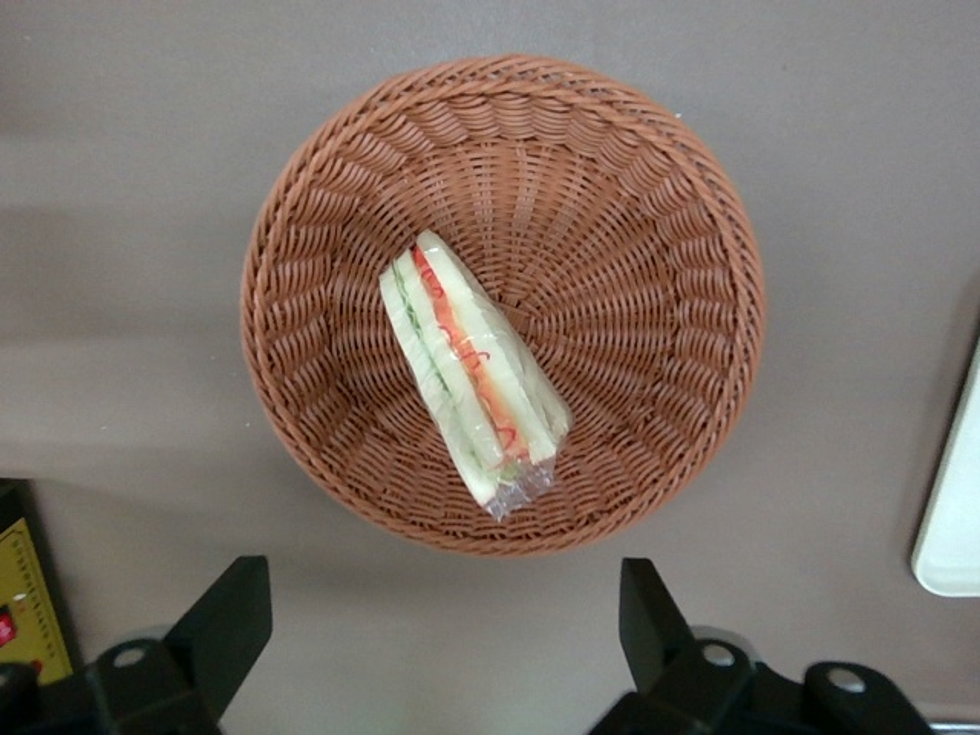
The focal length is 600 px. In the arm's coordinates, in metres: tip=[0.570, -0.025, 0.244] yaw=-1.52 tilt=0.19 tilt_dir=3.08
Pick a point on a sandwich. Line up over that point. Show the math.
Sandwich: pixel (472, 372)
Spot straight below the gripper: (473, 380)
Offset right in the image ≈ -0.001 m
Offset up in the image ≈ 0.003 m
Image right, in the arm's axes = (cos(yaw), sin(yaw)) = (cos(-1.52), sin(-1.52)) = (0.051, -0.999)
Image up, in the arm's axes = (-sin(yaw), cos(yaw)) = (0.999, 0.051)
Move = offset right × image right + offset up × image up = -0.001 × (0.051, -0.999) + 0.003 × (0.999, 0.051) = (0.003, 0.001) m
Target = tip + move = (0.570, -0.025) + (0.003, 0.001) = (0.573, -0.024) m
Distance to move = √(0.003² + 0.001²) = 0.003 m
Lined up before the move (within 0.02 m)? 0.003 < 0.02, so yes
